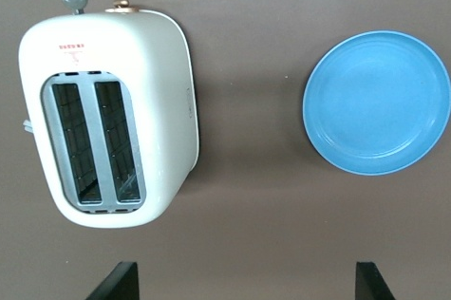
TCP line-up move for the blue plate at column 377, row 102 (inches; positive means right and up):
(6.1, 2.8)
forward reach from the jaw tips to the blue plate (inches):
13.9
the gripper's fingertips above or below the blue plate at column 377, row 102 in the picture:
below
